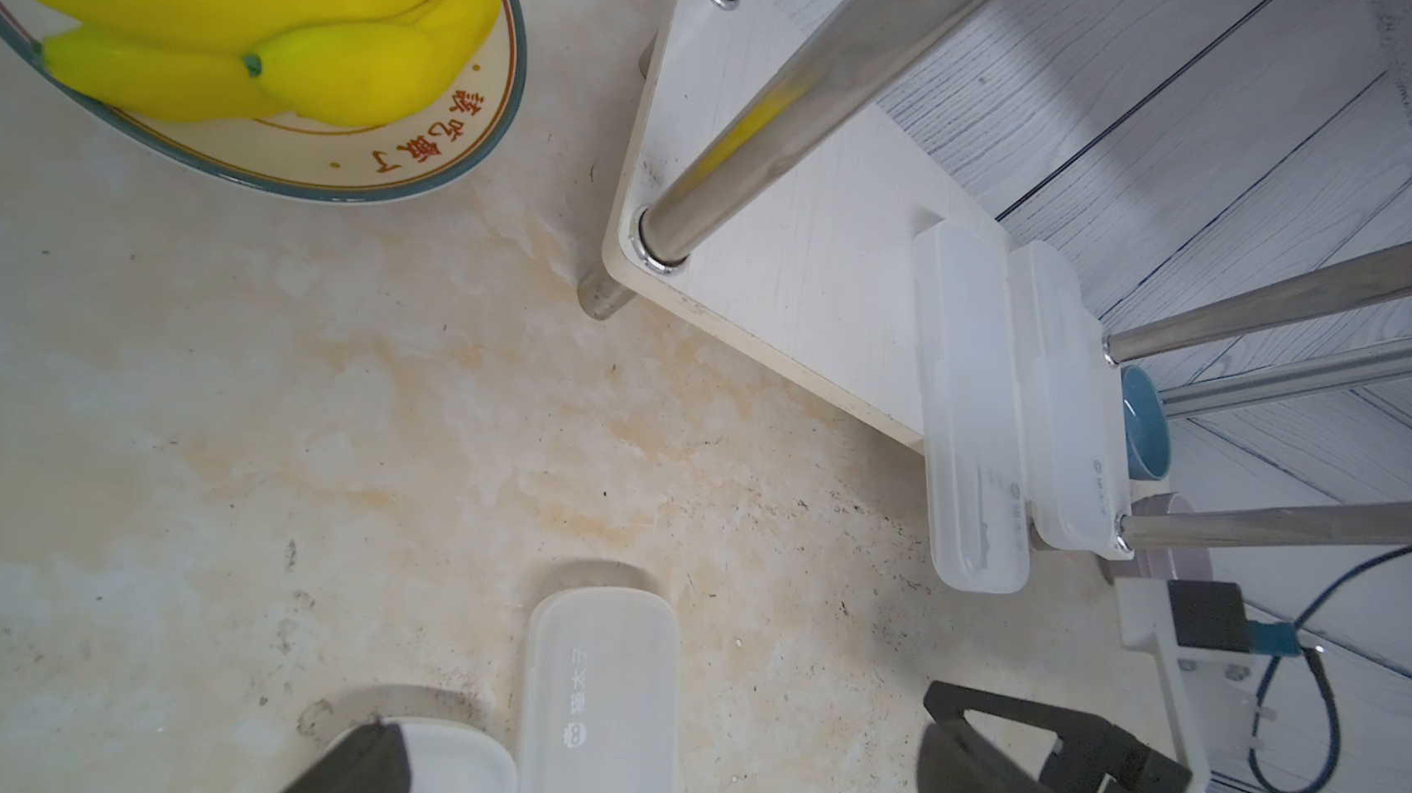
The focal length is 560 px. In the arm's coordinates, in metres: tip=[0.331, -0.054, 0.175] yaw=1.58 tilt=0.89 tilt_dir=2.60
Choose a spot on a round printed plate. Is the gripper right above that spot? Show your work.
Round printed plate: pixel (287, 155)
Going straight down, the gripper lands at: (431, 649)
Gap right in the image: about -0.074 m
Gap up in the image: about 0.177 m
Image right, in the arm's axes = (cos(yaw), sin(yaw)) = (cos(1.58), sin(1.58)) = (-0.009, 1.000)
Image up, in the arm's axes = (-sin(yaw), cos(yaw)) = (-1.000, -0.009)
Move = gap right * image right + gap up * image up = -0.074 * (-0.009, 1.000) + 0.177 * (-1.000, -0.009) = (-0.176, -0.076) m
New position = tip + move = (0.331, -0.054) + (-0.176, -0.076) = (0.155, -0.130) m
Length of the move = sqrt((-0.176)^2 + (-0.076)^2) = 0.192 m
Lined up (within 0.02 m)? 0.192 >= 0.02, so no
